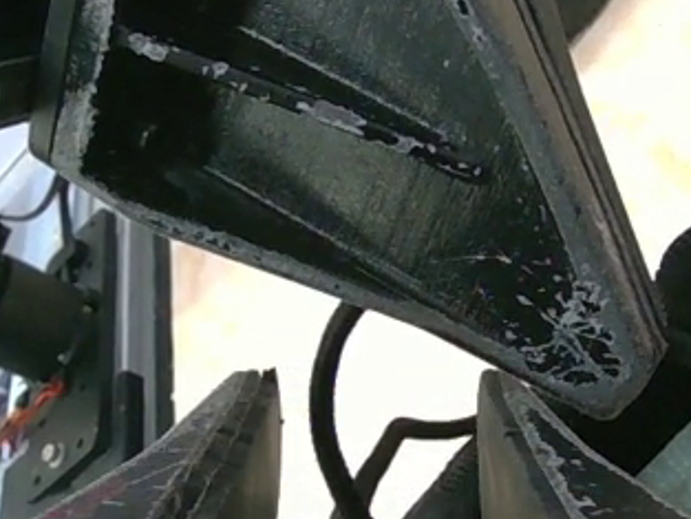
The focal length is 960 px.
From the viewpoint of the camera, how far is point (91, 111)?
4.90 inches

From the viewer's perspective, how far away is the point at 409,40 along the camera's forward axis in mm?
117

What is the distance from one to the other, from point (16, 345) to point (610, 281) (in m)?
0.49

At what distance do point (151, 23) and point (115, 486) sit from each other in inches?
2.27

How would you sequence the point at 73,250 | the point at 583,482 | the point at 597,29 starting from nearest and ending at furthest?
the point at 583,482, the point at 597,29, the point at 73,250

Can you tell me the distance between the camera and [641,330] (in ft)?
0.39

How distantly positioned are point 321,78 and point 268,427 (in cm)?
4.8

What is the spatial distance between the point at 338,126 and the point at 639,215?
0.23 metres

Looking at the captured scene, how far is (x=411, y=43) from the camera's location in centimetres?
11.7

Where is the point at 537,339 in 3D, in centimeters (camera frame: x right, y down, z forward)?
(2.5, 1.0, 12.4)

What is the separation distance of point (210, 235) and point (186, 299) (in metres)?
0.41

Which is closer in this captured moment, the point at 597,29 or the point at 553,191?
the point at 553,191

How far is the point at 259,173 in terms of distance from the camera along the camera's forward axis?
5.34 inches

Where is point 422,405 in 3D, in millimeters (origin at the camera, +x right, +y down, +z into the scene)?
(30, 55, 360)

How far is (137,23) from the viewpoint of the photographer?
120 millimetres

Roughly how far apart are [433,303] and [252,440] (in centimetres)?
3.0

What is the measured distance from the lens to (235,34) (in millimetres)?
127

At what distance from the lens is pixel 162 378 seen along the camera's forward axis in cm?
51.6

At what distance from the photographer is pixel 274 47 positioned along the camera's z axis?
12.6cm

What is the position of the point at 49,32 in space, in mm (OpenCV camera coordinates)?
(-37, -29, 123)

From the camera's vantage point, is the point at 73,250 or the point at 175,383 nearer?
the point at 175,383

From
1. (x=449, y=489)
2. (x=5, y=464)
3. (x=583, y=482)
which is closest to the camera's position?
(x=583, y=482)
